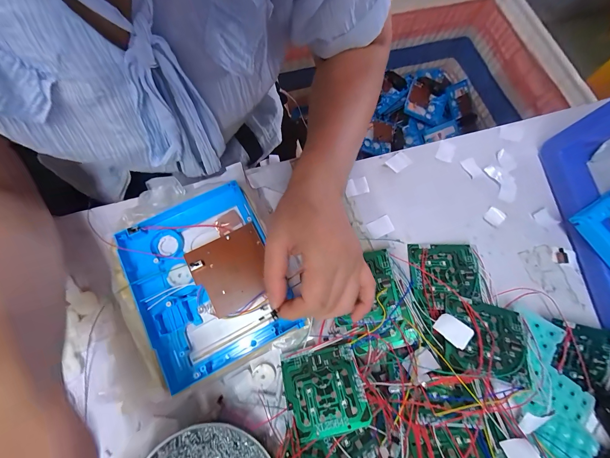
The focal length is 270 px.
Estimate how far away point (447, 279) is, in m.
0.281
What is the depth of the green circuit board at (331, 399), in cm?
25.4
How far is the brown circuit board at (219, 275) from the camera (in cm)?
27.0
